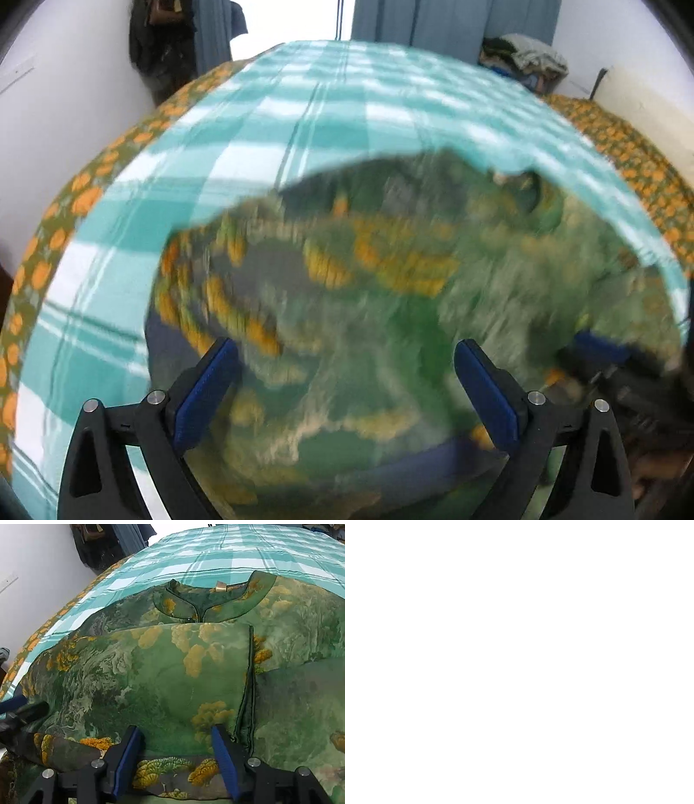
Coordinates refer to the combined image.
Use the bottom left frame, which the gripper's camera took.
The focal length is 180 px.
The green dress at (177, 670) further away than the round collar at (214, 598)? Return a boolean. false
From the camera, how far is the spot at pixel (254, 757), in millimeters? 70 millimeters from the camera.
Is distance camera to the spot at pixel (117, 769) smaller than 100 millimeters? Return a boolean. true
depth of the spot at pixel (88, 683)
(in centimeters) About 14.5 centimeters.
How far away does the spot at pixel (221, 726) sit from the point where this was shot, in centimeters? Estimated at 9.6 centimeters.
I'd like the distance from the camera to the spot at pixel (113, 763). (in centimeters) Roughly 7.0 centimeters.
